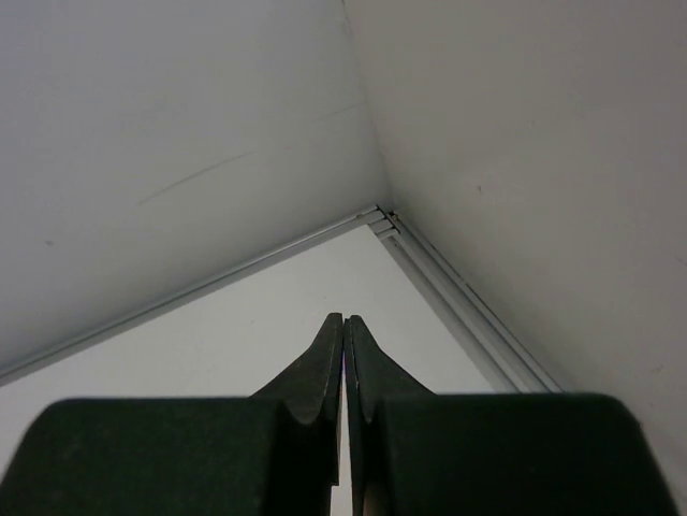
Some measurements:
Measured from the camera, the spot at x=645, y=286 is 27.9cm away.
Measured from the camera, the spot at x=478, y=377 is 44.3cm away.
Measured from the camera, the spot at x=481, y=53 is 33.6cm away.
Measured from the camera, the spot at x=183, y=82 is 53.0cm away.
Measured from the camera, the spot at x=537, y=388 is 44.4cm away.
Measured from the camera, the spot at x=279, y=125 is 60.4cm away.
